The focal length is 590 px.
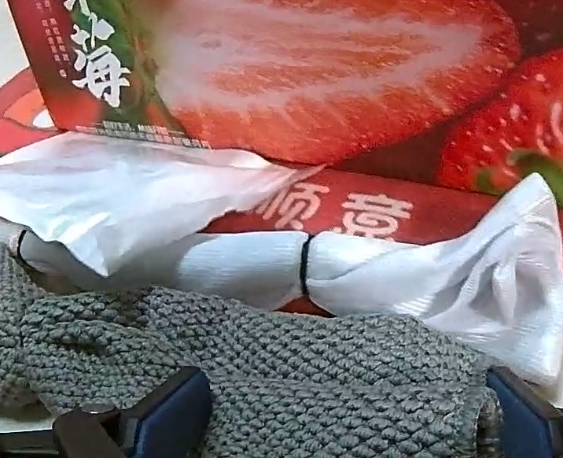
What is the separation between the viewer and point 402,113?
0.212 metres

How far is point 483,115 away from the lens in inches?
7.74

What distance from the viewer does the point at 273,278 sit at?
18.5 cm

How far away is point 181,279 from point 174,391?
79mm

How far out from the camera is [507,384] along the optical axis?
10.9cm

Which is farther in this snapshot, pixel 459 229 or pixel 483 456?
pixel 459 229

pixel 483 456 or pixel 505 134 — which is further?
pixel 505 134

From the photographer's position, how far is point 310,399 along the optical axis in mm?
126

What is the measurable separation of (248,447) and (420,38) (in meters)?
0.140

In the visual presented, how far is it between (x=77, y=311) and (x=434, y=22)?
0.473 feet

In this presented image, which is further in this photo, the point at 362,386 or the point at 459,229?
the point at 459,229

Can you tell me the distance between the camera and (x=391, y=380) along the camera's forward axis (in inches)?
4.89

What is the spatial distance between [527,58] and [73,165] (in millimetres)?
208

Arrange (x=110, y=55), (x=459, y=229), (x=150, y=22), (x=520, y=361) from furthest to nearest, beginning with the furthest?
(x=110, y=55) → (x=150, y=22) → (x=459, y=229) → (x=520, y=361)

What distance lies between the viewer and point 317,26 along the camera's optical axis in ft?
0.664

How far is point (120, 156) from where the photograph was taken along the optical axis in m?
0.278

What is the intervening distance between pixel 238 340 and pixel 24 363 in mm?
66

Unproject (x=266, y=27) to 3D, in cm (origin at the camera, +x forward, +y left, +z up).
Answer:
(21.2, 0.7, 7.5)

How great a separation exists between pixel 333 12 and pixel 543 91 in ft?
0.254

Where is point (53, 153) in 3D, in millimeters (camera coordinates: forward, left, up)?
(292, 120, 39)

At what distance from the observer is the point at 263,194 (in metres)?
0.241

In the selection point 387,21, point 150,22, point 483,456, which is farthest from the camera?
point 150,22

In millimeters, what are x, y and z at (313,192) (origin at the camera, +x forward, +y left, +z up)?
(241, -13, 15)
